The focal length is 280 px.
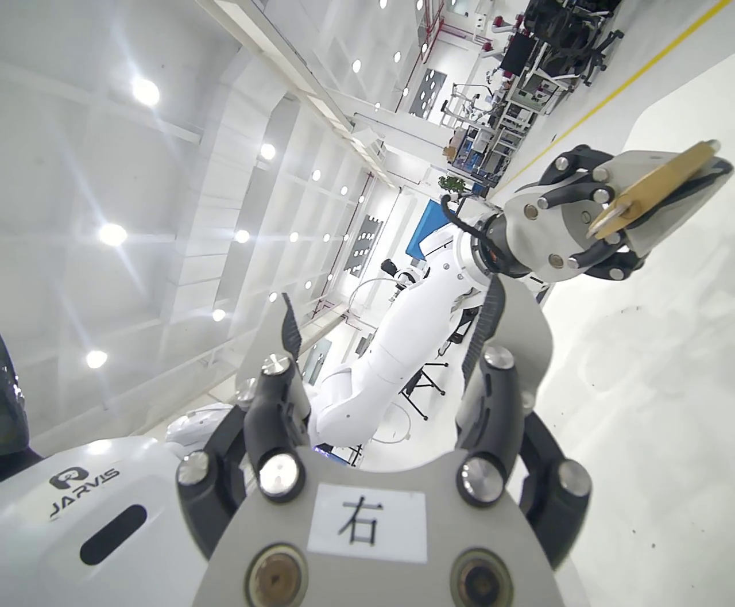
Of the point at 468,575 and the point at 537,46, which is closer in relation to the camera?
the point at 468,575

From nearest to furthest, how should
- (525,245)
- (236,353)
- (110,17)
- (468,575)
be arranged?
1. (468,575)
2. (525,245)
3. (110,17)
4. (236,353)

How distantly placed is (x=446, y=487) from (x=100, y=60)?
3.893m

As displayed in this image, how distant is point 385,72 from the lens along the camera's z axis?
6.276 m

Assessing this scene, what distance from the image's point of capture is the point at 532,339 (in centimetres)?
10.0

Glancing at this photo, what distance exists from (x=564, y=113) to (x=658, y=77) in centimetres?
255.3

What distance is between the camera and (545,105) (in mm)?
5001

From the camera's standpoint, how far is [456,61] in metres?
6.580

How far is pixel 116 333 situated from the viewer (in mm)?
3540

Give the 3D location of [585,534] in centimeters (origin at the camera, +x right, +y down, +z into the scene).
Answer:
(22.3, 25.7, 25.9)

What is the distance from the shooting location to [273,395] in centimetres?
8.9

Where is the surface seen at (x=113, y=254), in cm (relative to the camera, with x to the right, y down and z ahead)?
(-309.6, -39.0, 314.2)

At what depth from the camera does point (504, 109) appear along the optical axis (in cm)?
581.1

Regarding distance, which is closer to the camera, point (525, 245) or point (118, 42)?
point (525, 245)

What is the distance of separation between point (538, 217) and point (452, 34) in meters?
8.996

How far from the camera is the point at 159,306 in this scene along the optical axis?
13.249 ft

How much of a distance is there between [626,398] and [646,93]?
310.5 cm

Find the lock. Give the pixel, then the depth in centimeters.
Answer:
(660, 183), 15.3 centimeters
